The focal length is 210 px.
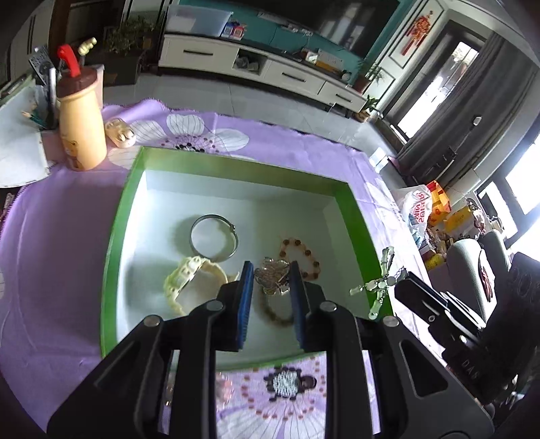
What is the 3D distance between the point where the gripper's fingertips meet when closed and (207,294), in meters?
0.103

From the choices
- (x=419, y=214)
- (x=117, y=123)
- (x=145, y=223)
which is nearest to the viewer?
(x=145, y=223)

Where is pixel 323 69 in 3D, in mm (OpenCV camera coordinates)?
(518, -1405, 1605)

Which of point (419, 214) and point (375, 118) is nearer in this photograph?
point (419, 214)

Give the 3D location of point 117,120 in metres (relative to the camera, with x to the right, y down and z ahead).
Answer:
(-0.258, -0.158, 0.253)

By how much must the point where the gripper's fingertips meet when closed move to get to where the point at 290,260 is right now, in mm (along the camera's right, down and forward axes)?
(26, 24, 128)

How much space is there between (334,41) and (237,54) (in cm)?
101.1

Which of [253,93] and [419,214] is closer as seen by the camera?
[419,214]

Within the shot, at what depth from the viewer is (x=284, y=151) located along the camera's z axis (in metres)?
0.399

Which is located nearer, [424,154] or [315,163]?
[315,163]

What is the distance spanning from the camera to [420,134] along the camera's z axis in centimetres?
173.1

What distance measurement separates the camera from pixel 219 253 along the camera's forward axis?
0.231 metres

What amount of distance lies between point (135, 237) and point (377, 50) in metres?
2.583

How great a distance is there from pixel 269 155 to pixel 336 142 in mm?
259

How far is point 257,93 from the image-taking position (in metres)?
1.540

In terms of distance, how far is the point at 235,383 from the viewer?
154 mm

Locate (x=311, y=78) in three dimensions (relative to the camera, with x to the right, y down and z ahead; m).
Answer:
(0.371, -1.208, 1.539)

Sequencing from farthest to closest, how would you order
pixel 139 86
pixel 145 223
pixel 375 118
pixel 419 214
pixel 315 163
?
1. pixel 375 118
2. pixel 139 86
3. pixel 419 214
4. pixel 315 163
5. pixel 145 223

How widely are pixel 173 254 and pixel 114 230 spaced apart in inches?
3.36

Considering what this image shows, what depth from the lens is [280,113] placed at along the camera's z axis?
1489 millimetres

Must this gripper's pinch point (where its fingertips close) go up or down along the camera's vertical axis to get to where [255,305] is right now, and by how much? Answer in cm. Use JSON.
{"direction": "down", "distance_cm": 6.5}

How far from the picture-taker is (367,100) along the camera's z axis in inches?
73.06

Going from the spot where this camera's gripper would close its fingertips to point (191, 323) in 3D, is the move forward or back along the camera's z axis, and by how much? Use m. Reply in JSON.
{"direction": "back", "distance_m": 0.063}

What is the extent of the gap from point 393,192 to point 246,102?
1212 mm

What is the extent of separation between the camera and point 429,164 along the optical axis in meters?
1.677

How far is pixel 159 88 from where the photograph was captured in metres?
1.132

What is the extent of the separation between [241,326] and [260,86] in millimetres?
1899
